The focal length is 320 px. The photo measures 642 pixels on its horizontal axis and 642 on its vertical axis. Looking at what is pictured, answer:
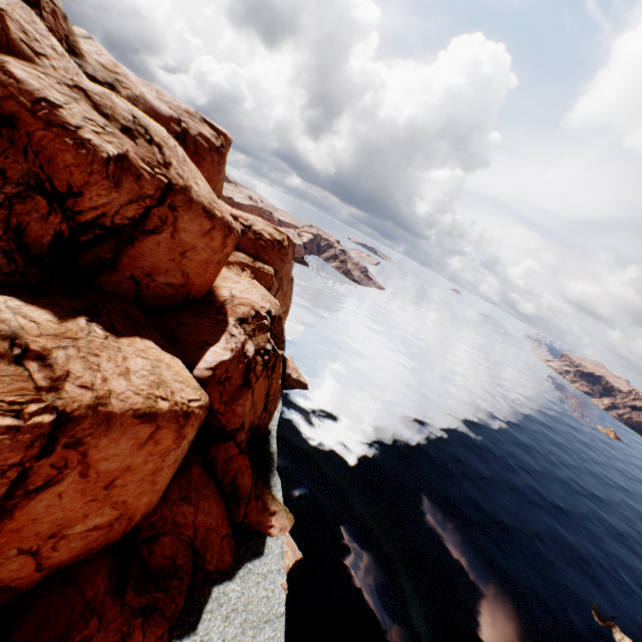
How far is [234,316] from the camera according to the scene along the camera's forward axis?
28469 mm

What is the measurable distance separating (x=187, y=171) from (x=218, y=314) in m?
11.6

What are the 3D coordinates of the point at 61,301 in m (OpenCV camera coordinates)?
(-12.62, -0.95, 15.62)

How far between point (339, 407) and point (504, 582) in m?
28.0

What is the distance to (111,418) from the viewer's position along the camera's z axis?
15.1 m

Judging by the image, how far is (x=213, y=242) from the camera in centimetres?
2673

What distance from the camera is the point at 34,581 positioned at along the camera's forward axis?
1609cm

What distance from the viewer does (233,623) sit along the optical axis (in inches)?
834

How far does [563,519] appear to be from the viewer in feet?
175

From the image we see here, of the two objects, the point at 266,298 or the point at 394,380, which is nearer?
the point at 266,298

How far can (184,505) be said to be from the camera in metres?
21.4

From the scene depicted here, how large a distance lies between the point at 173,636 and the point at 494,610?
31.6 metres

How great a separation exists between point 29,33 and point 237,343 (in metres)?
21.3

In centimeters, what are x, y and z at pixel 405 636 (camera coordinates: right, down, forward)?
(702, 2612, 2658)

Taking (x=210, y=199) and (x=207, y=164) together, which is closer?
(x=210, y=199)

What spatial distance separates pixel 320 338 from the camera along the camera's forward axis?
72125 mm

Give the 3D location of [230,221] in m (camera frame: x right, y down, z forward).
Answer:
(-7.88, -8.66, 27.86)

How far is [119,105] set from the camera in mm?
20250

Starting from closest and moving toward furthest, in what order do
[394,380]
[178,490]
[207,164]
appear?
[178,490] → [207,164] → [394,380]

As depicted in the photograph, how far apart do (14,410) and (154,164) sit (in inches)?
653

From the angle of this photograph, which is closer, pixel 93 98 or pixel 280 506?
pixel 93 98

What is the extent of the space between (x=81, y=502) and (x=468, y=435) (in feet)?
214

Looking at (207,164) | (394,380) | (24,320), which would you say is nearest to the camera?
(24,320)
